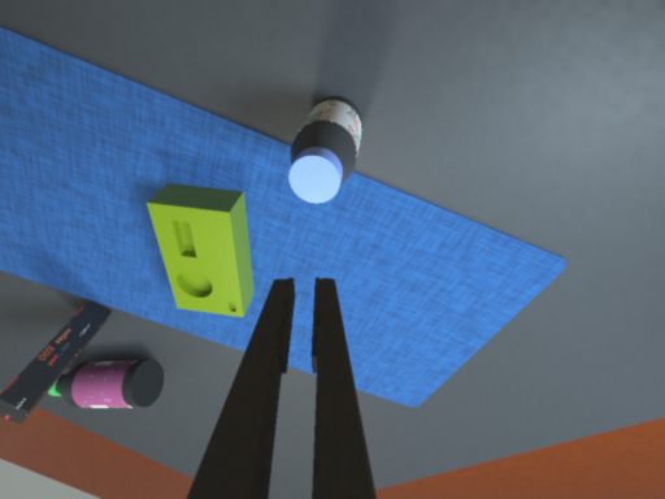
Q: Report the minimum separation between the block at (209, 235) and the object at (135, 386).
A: 0.174 meters
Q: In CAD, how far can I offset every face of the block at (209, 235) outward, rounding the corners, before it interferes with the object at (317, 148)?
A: 0.087 meters
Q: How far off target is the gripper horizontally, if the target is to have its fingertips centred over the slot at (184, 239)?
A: 0.178 meters
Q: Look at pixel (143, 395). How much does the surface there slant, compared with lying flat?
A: 90 degrees
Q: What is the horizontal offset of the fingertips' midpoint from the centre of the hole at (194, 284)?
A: 0.217 meters
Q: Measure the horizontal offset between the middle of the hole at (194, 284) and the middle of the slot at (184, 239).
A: 0.056 meters
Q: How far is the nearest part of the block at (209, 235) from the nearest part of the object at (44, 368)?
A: 0.143 meters
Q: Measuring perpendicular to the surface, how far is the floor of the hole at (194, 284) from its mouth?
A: 0.011 meters
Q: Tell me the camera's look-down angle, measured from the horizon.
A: 53 degrees
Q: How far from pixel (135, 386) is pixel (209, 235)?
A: 0.302 meters
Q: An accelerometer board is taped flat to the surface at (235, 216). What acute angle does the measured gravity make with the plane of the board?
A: 1 degree
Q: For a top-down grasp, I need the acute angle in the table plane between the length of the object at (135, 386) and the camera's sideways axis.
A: 13 degrees
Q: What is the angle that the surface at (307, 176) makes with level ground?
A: 0 degrees
